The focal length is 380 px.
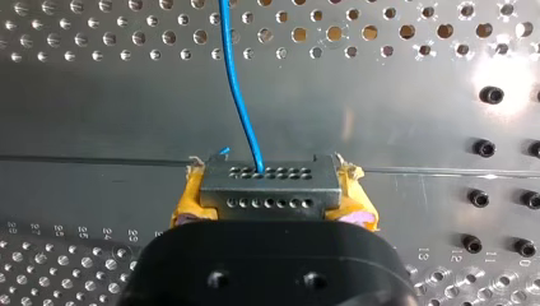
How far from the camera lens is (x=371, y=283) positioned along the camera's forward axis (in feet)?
0.240

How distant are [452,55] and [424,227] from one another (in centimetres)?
10.4

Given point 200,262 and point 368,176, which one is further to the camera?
point 368,176

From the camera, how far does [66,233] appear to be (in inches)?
11.27

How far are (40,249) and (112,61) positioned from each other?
159mm

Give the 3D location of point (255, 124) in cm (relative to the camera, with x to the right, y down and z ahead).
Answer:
(-0.9, -2.1, 24.1)

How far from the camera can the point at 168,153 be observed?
256 millimetres

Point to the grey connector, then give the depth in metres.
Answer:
(268, 188), 0.118 metres

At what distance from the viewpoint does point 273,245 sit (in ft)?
0.267

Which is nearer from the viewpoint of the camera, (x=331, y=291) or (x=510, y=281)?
(x=331, y=291)

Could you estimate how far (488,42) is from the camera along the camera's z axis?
0.207m

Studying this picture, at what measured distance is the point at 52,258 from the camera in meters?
0.294

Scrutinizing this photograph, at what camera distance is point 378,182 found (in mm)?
237

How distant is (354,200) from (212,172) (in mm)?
48

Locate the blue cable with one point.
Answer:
(238, 89)

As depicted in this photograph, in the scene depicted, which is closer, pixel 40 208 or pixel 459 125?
pixel 459 125

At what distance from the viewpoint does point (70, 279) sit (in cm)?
29.7

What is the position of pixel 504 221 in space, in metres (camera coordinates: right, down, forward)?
(0.142, 0.038, 0.230)

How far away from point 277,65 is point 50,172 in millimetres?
181
